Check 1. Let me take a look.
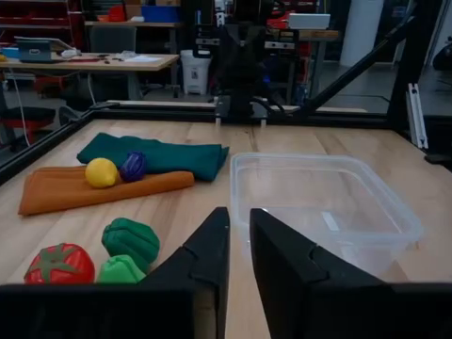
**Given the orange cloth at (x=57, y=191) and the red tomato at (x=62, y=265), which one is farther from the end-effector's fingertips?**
orange cloth

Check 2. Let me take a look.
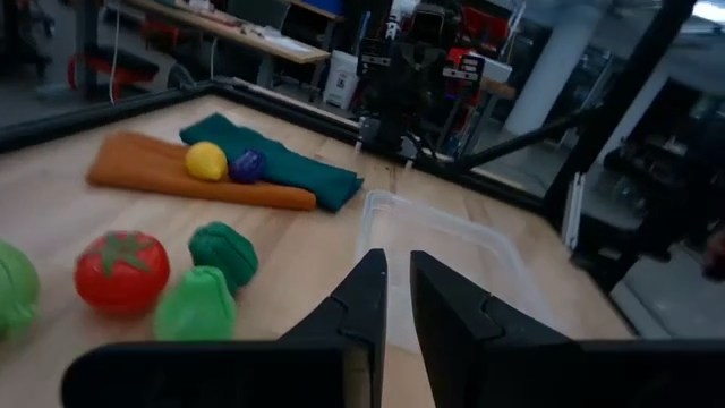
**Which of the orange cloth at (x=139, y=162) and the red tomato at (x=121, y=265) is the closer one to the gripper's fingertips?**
red tomato

